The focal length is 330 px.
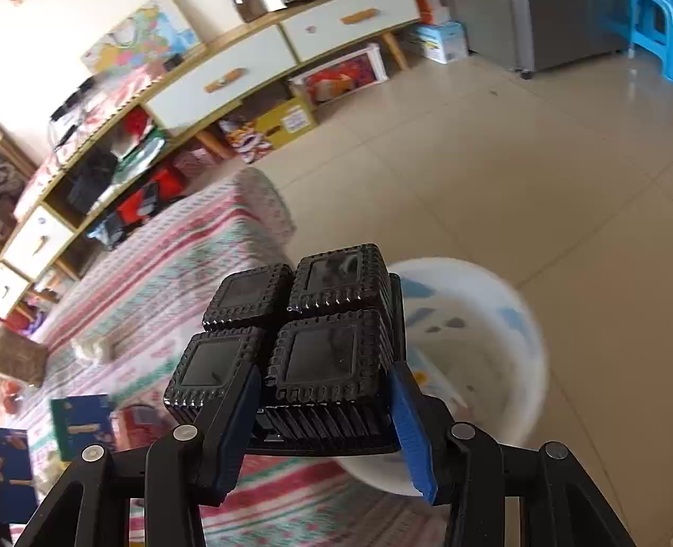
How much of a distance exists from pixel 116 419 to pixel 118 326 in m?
0.175

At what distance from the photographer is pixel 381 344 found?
126 millimetres

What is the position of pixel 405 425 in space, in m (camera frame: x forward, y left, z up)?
(0.088, -0.021, -0.045)

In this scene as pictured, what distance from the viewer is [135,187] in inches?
39.87

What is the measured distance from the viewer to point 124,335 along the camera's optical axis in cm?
33.8

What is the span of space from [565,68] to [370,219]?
1014 mm

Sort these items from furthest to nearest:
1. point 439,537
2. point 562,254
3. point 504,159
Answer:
point 504,159
point 562,254
point 439,537

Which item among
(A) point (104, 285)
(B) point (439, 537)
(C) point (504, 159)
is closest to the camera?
(B) point (439, 537)

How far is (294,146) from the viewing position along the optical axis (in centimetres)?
98.5

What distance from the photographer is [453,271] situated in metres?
0.253

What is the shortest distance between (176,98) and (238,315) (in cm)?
96.6

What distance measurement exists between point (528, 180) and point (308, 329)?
0.708 m

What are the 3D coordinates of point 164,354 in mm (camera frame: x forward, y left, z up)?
(296, 177, -83)

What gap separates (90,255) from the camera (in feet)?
3.783

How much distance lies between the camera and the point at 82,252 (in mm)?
1170

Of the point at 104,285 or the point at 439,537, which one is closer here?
the point at 439,537

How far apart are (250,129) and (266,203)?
566 millimetres

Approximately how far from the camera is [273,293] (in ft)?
0.544

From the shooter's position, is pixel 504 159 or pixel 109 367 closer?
pixel 109 367

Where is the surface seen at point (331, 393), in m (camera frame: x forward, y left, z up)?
(0.108, 0.001, -0.042)

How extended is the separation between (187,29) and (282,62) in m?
0.415

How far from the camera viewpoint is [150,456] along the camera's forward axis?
5.9 cm
